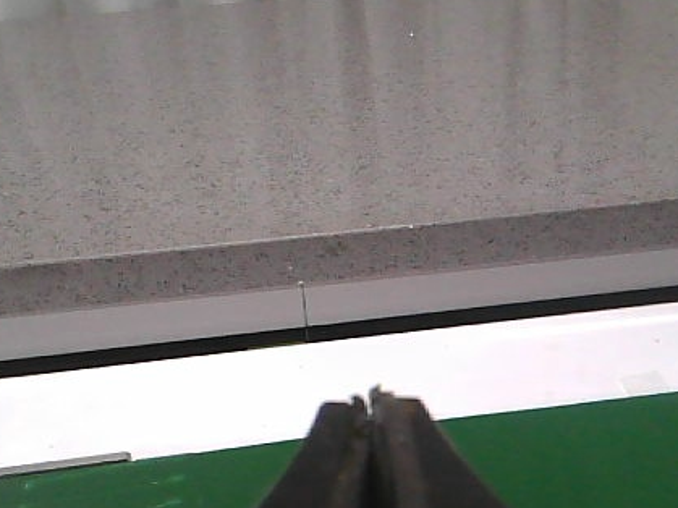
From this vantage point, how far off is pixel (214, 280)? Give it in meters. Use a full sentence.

As far as I can tell, pixel (214, 280) is 0.560m from the camera.

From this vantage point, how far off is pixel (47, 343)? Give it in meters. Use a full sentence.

As far as I can tell, pixel (47, 343) is 0.591m from the camera.

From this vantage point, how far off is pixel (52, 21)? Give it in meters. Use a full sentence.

As far as I can tell, pixel (52, 21) is 1.058m from the camera.

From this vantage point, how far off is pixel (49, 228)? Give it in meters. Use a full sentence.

As far as I can tell, pixel (49, 228) is 0.580m from the camera.

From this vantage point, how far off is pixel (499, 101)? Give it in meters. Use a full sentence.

As far as I can tell, pixel (499, 101) is 0.730m from the camera.

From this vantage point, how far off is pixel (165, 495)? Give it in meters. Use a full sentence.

As far as I can tell, pixel (165, 495) is 0.398m from the camera.

